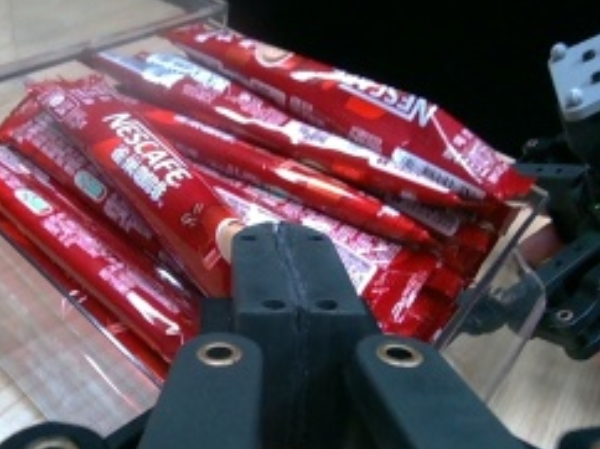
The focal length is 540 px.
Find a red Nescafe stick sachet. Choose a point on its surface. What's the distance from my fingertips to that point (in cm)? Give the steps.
Where the fingertips would meet: at (269, 274), depth ≈ 11.4 cm
Red Nescafe stick sachet: at (368, 110), depth ≈ 18.2 cm
Forward = object depth - fingertip depth = 18.2 - 11.4 = 6.8 cm
Right of the fingertips ≈ 3.9 cm
Down from the fingertips ≈ -5.1 cm
Straight-line distance = √(forward² + right² + down²) = √(6.8² + 3.9² + (-5.1)²) = 9.4 cm
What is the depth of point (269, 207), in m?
0.160
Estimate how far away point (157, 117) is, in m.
0.183
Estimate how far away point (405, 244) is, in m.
0.149
